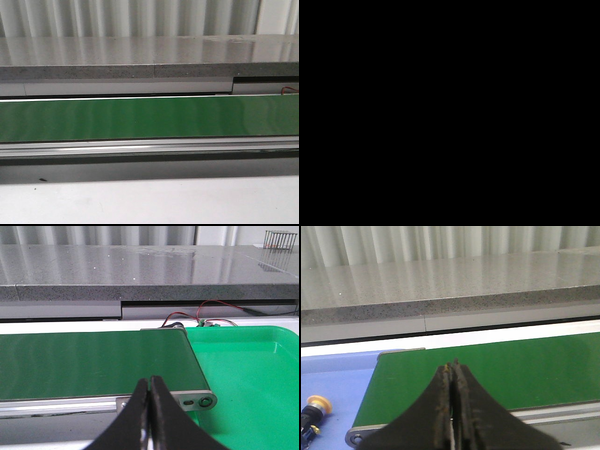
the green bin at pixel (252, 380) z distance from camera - 0.382 m
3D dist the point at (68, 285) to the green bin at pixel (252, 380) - 0.417 m
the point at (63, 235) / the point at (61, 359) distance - 0.888 m
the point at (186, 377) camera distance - 0.287 m
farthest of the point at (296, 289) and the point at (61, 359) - the point at (296, 289)
